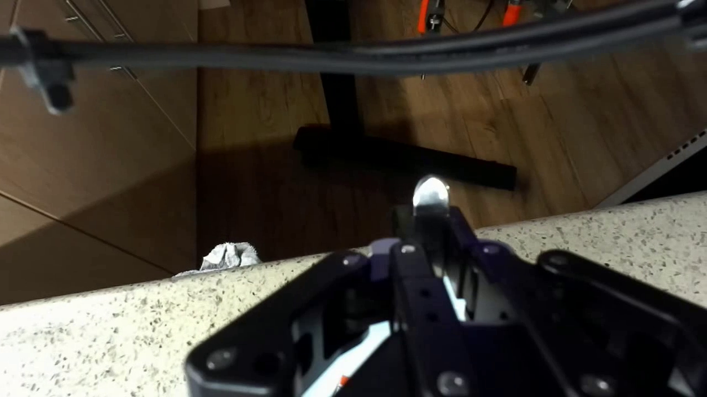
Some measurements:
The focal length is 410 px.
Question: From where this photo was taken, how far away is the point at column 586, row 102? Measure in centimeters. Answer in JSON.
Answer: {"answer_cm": 131.9}

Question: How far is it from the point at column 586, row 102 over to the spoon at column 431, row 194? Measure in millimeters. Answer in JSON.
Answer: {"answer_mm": 1403}

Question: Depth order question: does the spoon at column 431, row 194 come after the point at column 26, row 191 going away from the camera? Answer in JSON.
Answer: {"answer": false}

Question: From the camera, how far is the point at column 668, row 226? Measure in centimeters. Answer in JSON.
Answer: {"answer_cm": 30.2}

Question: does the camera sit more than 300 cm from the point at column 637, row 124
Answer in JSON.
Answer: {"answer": false}

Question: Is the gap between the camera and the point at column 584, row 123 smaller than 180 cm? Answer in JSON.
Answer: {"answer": true}

